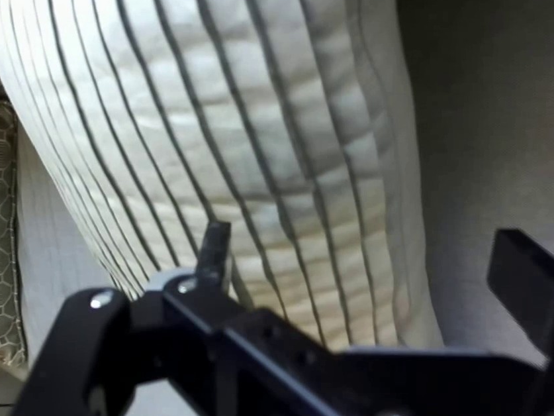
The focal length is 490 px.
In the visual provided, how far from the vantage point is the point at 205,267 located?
0.13 m

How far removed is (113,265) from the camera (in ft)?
0.83

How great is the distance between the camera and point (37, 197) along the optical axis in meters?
0.80

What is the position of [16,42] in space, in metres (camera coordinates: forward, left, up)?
(0.203, 0.112, 0.071)

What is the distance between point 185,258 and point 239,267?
25 millimetres

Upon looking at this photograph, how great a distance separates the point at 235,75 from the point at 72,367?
0.367 feet

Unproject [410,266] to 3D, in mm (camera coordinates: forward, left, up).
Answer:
(246, -66, -29)

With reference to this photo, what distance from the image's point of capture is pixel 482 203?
33.1 cm

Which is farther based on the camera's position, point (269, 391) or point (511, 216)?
point (511, 216)

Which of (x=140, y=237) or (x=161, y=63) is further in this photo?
(x=140, y=237)

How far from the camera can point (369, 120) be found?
7.33 inches

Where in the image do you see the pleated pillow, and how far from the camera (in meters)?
(244, 124), 0.176 meters

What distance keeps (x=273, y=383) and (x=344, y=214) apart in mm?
129

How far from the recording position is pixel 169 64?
167 millimetres

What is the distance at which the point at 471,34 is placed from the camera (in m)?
0.31

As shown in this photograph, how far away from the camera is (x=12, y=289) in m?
0.93

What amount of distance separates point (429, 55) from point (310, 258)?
190 mm

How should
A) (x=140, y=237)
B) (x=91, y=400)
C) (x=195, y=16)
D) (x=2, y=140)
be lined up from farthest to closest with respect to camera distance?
1. (x=2, y=140)
2. (x=140, y=237)
3. (x=195, y=16)
4. (x=91, y=400)
